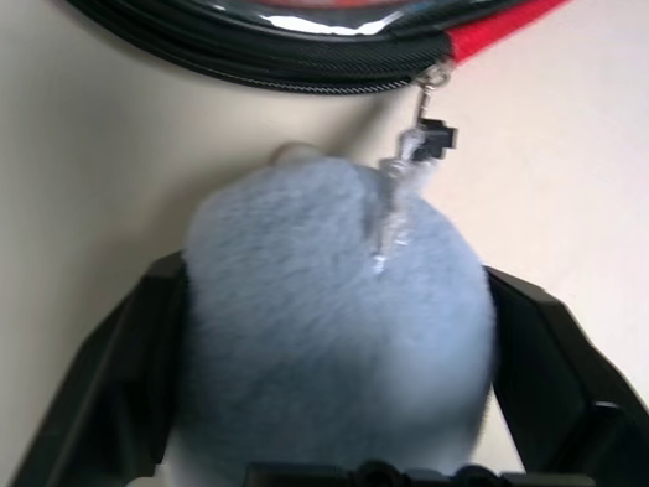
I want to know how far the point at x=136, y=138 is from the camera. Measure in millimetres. 136 millimetres.
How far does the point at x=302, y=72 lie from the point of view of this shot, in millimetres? 134 millimetres.
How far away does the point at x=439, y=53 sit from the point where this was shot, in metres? 0.138 metres.
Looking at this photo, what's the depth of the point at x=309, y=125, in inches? 5.6 inches.
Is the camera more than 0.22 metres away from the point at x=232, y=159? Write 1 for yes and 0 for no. 0
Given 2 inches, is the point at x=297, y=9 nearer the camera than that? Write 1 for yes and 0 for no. 0
